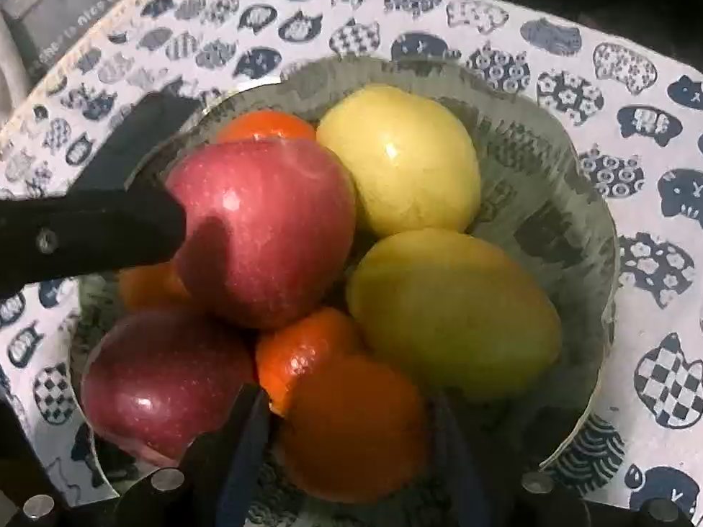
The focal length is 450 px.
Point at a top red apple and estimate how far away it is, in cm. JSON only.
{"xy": [263, 251], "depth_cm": 13.1}
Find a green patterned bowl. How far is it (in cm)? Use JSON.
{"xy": [539, 209], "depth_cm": 19.5}
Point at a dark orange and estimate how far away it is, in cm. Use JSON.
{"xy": [259, 124], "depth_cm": 19.9}
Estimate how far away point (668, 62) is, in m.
0.198
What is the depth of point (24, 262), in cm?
6.6
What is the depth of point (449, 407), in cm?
10.2
